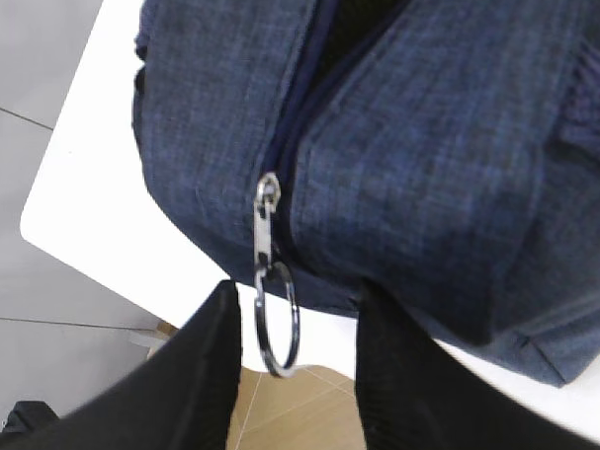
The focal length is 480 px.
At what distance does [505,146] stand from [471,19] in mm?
27

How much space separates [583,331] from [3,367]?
123.2 centimetres

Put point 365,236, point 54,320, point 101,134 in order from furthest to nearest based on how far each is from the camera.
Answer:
point 54,320 > point 101,134 > point 365,236

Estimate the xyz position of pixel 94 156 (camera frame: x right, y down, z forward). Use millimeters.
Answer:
(-215, -72, 507)

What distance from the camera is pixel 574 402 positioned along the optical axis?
0.215 meters

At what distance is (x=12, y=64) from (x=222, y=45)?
1.006m

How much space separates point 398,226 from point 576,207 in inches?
1.15

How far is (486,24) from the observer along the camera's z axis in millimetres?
87

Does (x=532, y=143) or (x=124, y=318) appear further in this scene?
(x=124, y=318)

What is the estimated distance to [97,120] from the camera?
522mm

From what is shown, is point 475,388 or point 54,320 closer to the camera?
point 475,388

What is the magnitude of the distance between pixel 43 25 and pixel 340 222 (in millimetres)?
1065

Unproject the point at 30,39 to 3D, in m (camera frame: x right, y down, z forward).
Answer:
(-0.525, -0.361, 0.941)

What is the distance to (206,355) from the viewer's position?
8.4 centimetres

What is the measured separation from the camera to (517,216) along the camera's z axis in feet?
0.260

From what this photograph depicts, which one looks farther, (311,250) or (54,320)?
(54,320)

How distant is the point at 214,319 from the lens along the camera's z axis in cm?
9.6

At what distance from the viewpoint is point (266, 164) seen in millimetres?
110

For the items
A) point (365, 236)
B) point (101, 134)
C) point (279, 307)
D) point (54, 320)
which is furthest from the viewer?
point (54, 320)

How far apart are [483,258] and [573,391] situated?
17.3 cm

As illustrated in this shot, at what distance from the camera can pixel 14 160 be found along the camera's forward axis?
995 mm

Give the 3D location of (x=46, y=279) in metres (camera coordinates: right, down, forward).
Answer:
(-0.573, 0.124, 1.112)

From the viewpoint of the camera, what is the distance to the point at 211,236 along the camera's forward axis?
0.446ft
